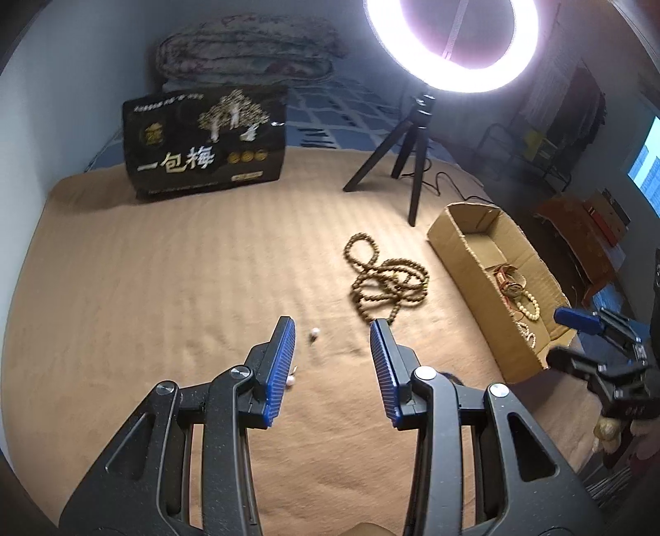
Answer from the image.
The brown cardboard box located at x=495, y=264 lies at roughly 360 mm from the camera.
The spot at pixel x=299, y=78 and the spot at pixel x=254, y=416 differ in depth, and the closer of them is the spot at pixel x=254, y=416.
In terms of distance to the camera, between the spot at pixel x=385, y=135 and the spot at pixel x=191, y=153 the larger belongs to the spot at pixel x=385, y=135.
From where the picture was taken, the spot at pixel x=133, y=329 is about 191 mm away.
From the viewpoint of this photo, the spot at pixel x=177, y=258 is 255 mm away.
The spot at pixel x=359, y=274 lies at roughly 297 mm from the camera.
